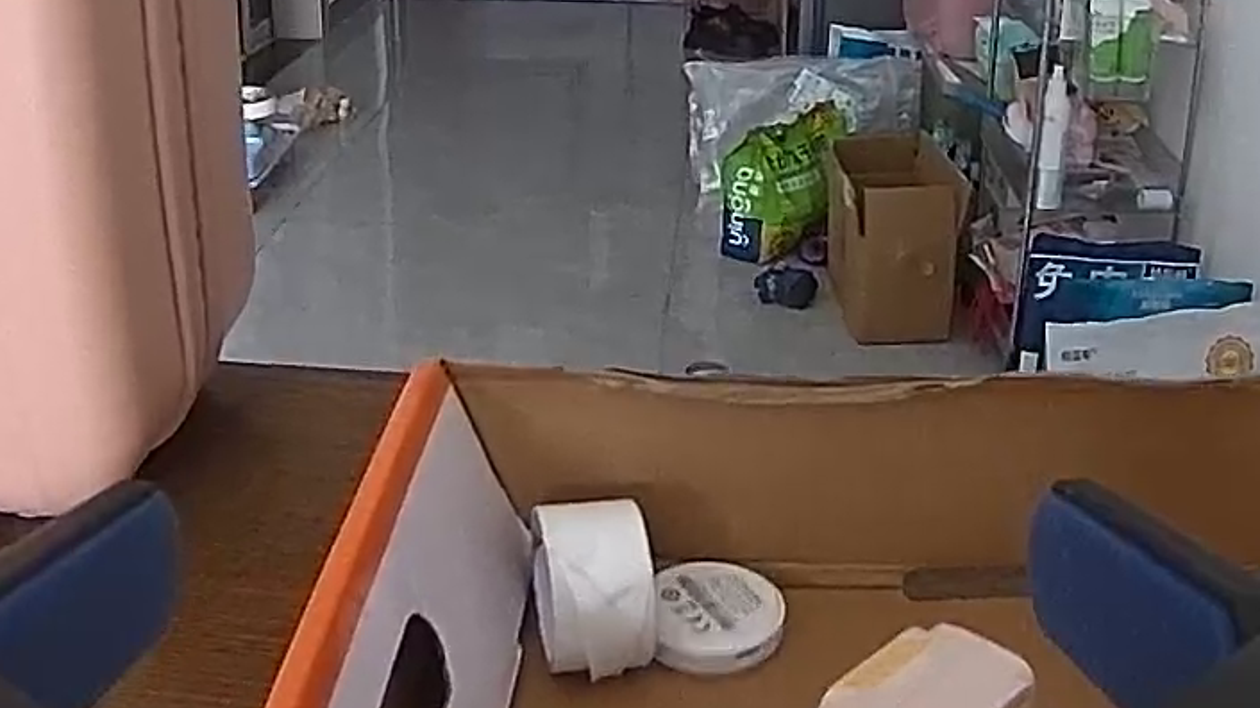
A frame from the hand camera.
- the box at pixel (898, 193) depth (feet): 7
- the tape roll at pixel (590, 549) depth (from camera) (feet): 1
